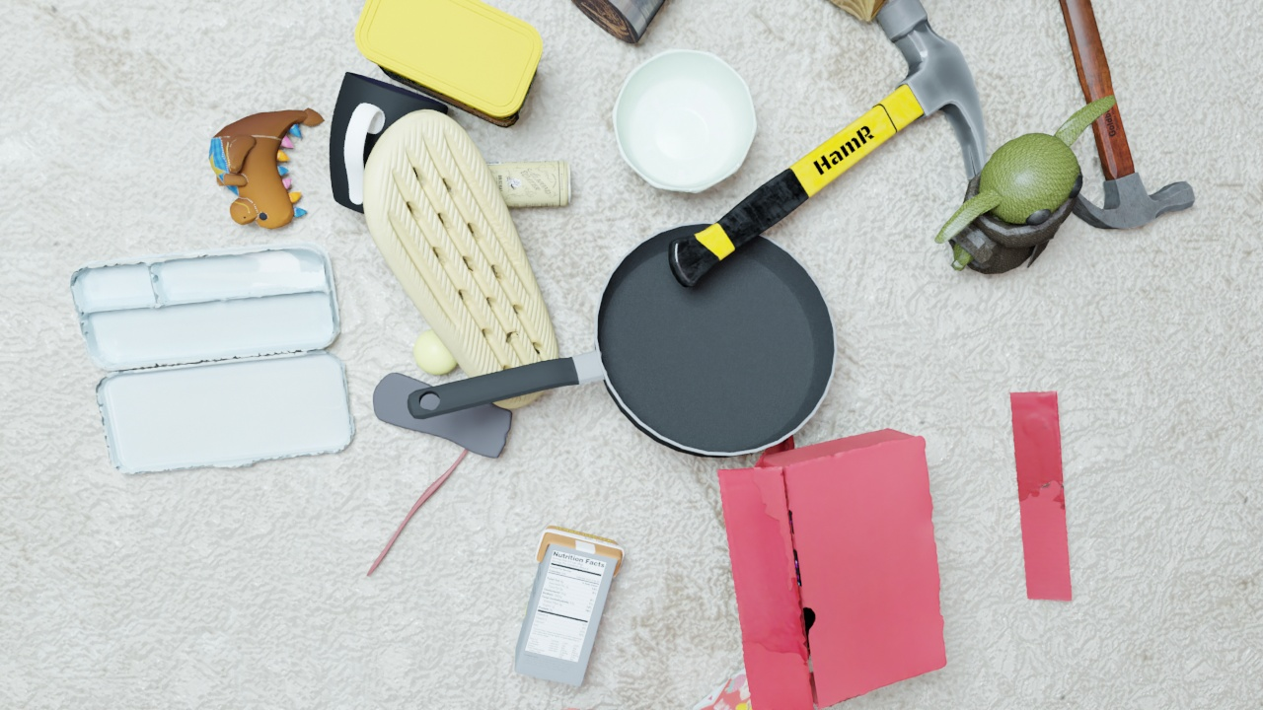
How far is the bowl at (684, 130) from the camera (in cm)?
76.0
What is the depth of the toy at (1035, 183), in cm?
76.3
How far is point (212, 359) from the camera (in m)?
0.747
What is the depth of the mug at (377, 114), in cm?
71.4
